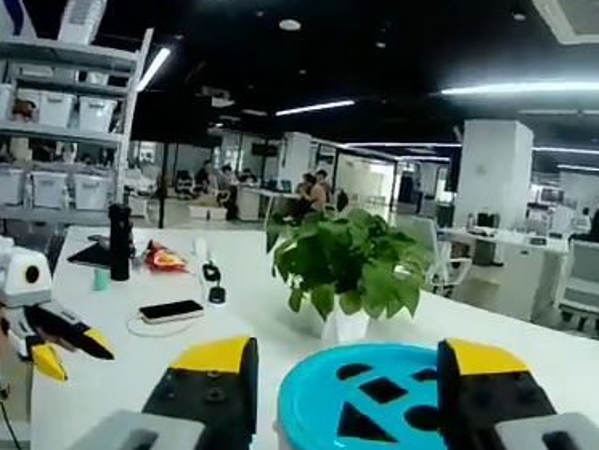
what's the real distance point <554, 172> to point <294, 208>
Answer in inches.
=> ~193.1 in
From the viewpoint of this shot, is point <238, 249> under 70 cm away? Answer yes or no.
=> No
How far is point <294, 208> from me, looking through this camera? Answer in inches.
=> ~246.9 in
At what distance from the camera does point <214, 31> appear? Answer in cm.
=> ~345.3 cm
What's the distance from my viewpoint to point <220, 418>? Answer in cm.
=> ~7.0 cm
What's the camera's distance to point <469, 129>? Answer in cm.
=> ~523.6 cm
